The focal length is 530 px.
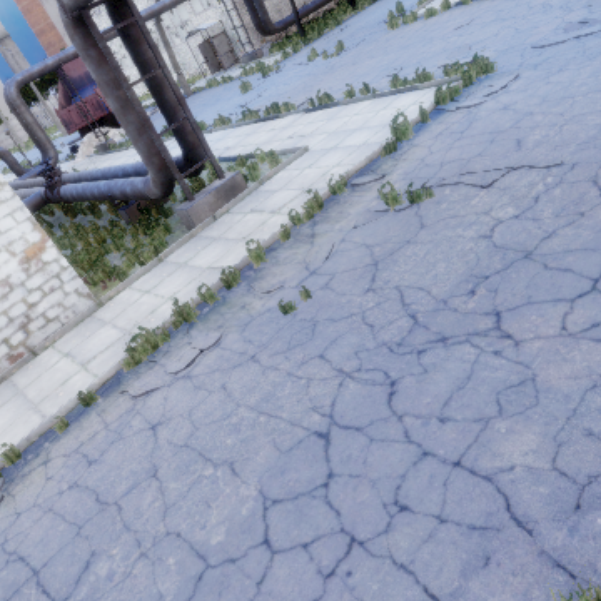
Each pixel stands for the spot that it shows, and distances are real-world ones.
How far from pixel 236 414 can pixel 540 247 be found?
423 cm

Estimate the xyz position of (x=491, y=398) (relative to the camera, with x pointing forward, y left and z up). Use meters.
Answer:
(4.98, -1.80, -0.94)

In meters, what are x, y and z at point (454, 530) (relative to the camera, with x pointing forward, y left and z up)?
(4.03, -1.20, -1.80)

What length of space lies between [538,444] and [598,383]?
828 mm

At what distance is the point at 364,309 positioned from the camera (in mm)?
7108

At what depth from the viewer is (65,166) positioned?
35.8 metres

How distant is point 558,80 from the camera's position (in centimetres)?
1091

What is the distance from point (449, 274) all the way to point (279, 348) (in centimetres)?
243

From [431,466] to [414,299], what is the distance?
105 inches

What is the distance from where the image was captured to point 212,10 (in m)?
39.3

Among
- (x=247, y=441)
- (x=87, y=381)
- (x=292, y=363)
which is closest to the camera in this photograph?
(x=247, y=441)

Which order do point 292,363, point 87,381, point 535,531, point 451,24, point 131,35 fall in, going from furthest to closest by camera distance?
point 451,24 > point 131,35 > point 87,381 > point 292,363 > point 535,531

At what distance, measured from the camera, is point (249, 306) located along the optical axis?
28.1 feet

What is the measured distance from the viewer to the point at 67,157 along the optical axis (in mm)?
39725

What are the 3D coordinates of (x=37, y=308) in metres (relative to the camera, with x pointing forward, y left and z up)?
(11.06, 5.46, -0.20)

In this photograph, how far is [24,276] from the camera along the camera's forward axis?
10835 mm

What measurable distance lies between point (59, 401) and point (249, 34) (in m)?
36.2

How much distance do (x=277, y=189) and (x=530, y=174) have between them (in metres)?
6.12

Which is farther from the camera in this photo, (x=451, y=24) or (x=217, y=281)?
(x=451, y=24)

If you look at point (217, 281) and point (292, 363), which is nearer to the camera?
point (292, 363)

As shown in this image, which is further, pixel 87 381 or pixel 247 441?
pixel 87 381

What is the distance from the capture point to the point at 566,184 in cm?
758

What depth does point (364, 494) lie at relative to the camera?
183 inches
